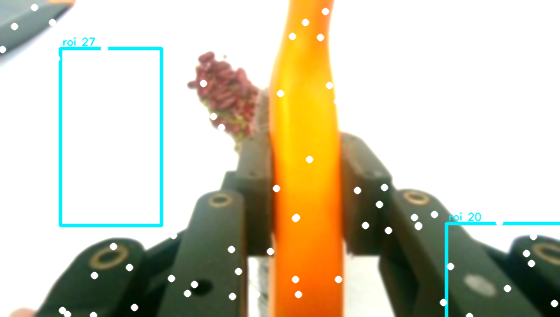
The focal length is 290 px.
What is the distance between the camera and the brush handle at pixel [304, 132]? That's 8.7cm.
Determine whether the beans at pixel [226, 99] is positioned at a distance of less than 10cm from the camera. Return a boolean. False
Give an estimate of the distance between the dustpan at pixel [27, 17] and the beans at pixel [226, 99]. Around 24.6cm.
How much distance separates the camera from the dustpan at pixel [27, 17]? About 29.7cm.
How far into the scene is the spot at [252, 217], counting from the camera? Looks like 7.6cm.
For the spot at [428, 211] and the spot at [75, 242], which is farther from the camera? The spot at [75, 242] is the more distant one.
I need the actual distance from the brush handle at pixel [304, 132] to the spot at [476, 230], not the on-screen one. Best guess: 15.3cm.
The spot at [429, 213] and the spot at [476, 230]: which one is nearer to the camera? the spot at [429, 213]
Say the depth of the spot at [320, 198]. Looks like 8.6cm.
